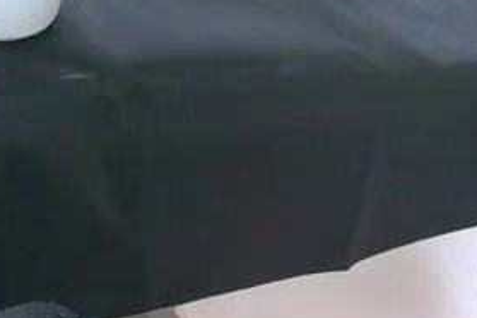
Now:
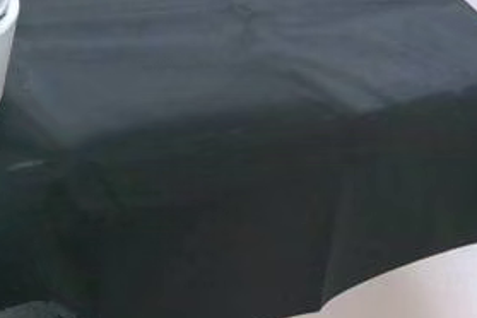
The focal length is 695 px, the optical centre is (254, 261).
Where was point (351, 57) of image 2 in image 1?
[393, 20]
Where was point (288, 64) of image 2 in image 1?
[331, 18]
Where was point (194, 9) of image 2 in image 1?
out of view
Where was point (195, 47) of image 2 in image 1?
out of view
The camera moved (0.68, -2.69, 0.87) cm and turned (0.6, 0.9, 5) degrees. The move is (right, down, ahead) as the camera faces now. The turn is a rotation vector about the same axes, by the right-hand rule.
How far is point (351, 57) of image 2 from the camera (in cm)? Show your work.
In image 1: (393, 20)
Lens distortion: small
With the camera's turn undone = (393, 20) rotated by (-0.6, -0.9, -5) degrees = (360, 18)
Parallax in y = 18 - 57 = -39 px
Pixels from centre = 18 - 261 = -243 px
Depth = (focal length * move down - pixels from centre * move ahead) / parallax = (695 * (-2.69) - (-243) * 0.87) / (-39) = (-1869.55 - (-211.41)) / (-39) = -1658.14 / (-39) = 42.5 cm
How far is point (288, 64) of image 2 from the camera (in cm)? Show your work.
In image 1: (331, 18)
Lens distortion: small
With the camera's turn undone = (331, 18) rotated by (-0.6, -0.9, -5) degrees = (299, 21)
Parallax in y = 21 - 64 = -43 px
Pixels from centre = 21 - 261 = -240 px
Depth = (focal length * move down - pixels from centre * move ahead) / parallax = (695 * (-2.69) - (-240) * 0.87) / (-43) = (-1869.55 - (-208.8)) / (-43) = -1660.75 / (-43) = 38.6 cm
